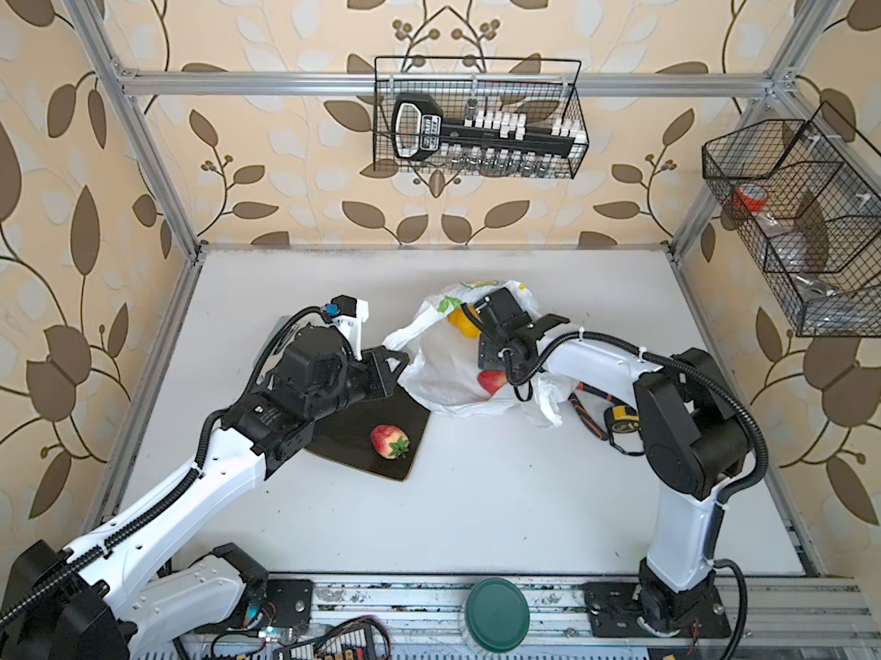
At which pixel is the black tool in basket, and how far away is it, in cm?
(418, 131), 86.2 cm
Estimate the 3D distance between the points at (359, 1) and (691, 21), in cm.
55.9
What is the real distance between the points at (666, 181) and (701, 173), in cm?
21.8
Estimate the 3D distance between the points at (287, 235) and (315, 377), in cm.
72.2
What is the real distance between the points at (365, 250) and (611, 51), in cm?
64.9
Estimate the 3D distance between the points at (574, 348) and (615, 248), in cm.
71.6
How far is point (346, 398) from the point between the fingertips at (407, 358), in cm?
14.5
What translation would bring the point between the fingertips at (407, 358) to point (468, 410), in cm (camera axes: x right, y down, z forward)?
10.4, 10.0, 10.1
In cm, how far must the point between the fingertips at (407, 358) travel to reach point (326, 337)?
20.1
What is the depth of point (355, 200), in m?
1.157
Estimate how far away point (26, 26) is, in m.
0.752
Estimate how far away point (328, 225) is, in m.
1.225
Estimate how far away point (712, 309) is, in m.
1.167
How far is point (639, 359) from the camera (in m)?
0.565
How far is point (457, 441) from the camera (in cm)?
92.1
